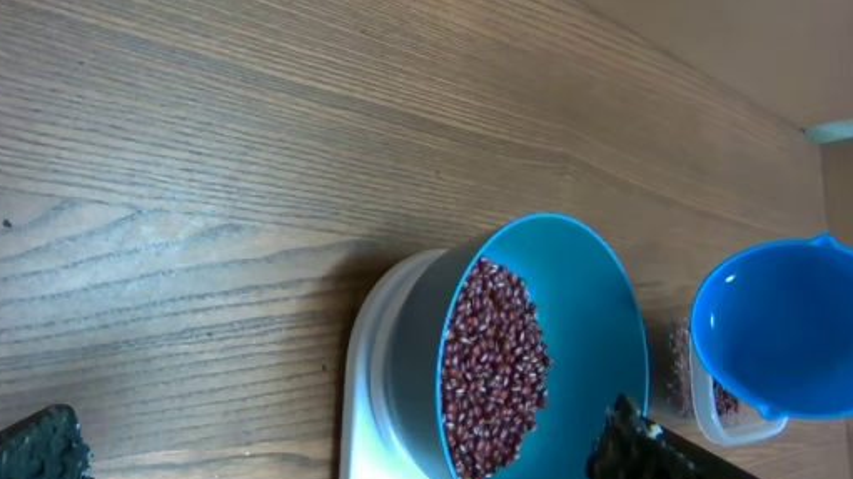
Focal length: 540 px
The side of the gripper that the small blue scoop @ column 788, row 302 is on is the right.
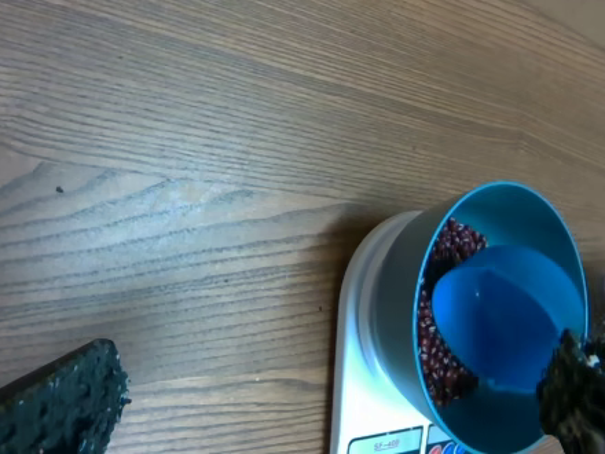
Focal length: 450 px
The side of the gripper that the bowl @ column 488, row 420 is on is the right.
